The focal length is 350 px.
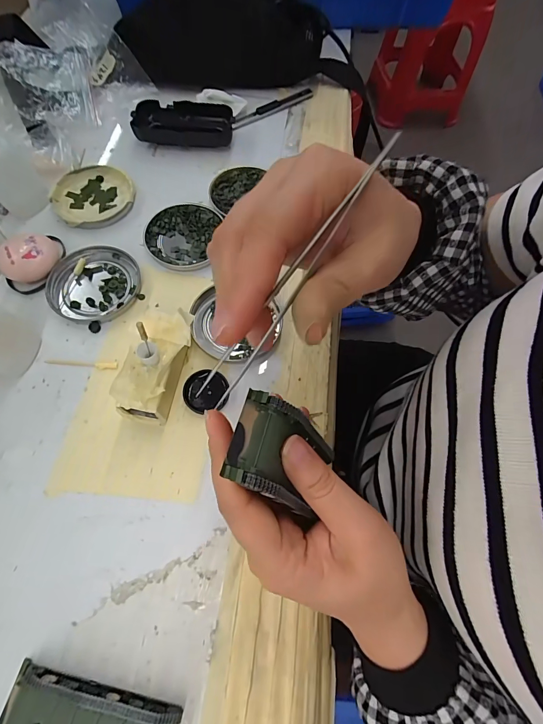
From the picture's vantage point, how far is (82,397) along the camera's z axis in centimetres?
28.0

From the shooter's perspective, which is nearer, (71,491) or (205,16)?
(71,491)

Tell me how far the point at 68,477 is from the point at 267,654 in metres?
0.18

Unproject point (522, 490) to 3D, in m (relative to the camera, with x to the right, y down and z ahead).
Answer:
(0.122, 0.062, 0.176)

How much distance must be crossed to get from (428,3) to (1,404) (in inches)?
29.96

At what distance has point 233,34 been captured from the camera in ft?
1.39

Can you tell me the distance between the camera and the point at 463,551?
183 mm

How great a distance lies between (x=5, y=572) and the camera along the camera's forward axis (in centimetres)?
23.5

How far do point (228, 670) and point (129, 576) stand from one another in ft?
0.27

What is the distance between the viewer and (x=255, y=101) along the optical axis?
0.44m

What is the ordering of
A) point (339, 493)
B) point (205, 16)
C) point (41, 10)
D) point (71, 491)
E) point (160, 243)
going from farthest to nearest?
point (41, 10) → point (205, 16) → point (160, 243) → point (71, 491) → point (339, 493)

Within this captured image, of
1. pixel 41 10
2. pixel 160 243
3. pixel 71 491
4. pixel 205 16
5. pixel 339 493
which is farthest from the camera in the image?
pixel 41 10

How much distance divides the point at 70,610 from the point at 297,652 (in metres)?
0.14

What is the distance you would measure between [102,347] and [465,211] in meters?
0.28

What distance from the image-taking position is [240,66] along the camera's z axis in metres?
0.46

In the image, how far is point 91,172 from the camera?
368 mm

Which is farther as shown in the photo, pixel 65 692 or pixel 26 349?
pixel 26 349

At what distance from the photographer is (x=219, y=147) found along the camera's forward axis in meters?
0.39

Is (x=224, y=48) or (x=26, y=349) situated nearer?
(x=26, y=349)

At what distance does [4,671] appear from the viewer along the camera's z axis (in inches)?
8.47

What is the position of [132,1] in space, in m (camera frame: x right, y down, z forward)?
(-0.180, -0.466, 0.430)

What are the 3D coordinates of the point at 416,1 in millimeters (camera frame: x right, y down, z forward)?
(211, -530, 493)

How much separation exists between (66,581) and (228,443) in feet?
0.57
